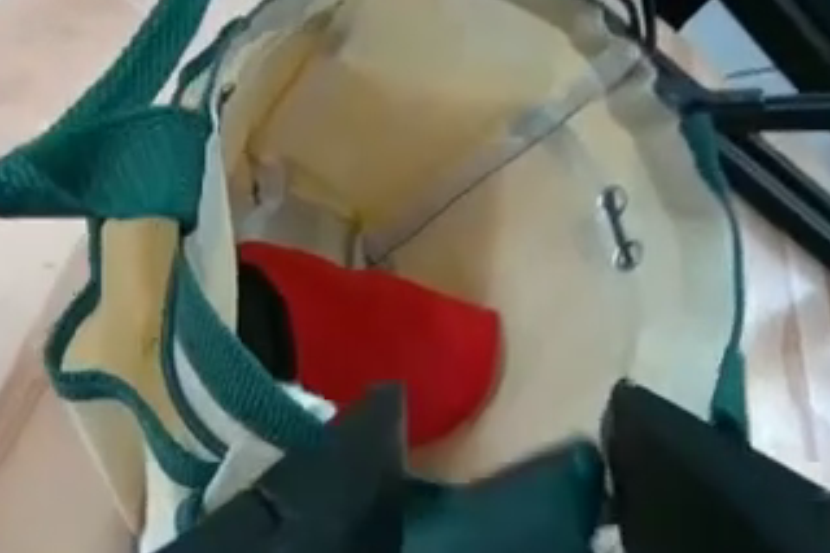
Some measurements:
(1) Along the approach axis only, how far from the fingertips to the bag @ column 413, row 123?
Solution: 19.6 cm
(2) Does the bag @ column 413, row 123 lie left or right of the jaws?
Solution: left
